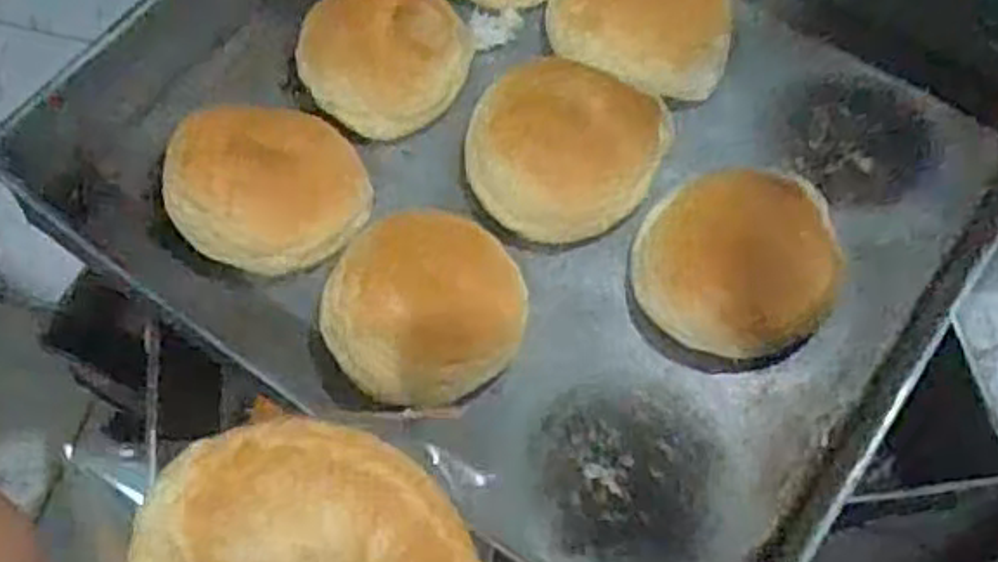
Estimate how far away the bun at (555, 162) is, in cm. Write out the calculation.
Endpoints: (463, 147), (669, 147)
True size ≈ 10.6 cm
Apparent size = 669 − 463 = 206 px
Focal length ≈ 1030 px
Depth = focal length × true size / apparent size = 1030 × 10.6 / 206 = 53.0 cm
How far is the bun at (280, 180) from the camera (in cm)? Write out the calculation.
Endpoints: (160, 190), (374, 190)
True size ≈ 10.8 cm
Apparent size = 374 − 160 = 214 px
Depth = focal length × true size / apparent size = 1030 × 10.8 / 214 = 52.0 cm
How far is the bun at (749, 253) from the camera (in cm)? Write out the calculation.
Endpoints: (629, 264), (844, 264)
True size ≈ 10.5 cm
Apparent size = 844 − 629 = 215 px
Depth = focal length × true size / apparent size = 1030 × 10.5 / 215 = 50.3 cm
